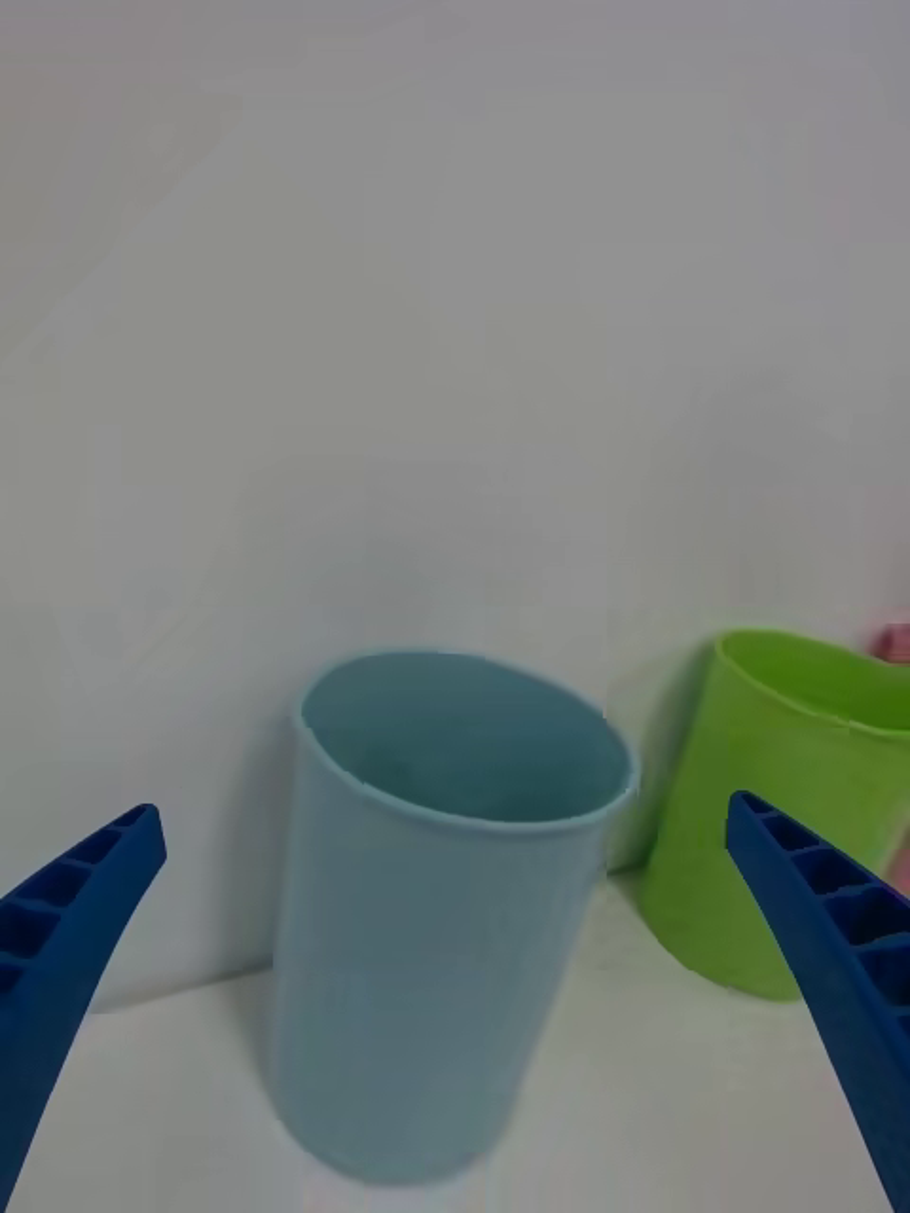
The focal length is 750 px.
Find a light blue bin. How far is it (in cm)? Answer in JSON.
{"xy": [429, 969], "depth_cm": 31.7}
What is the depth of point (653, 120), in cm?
39.8
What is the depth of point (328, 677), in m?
0.388
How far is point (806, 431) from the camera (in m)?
0.534
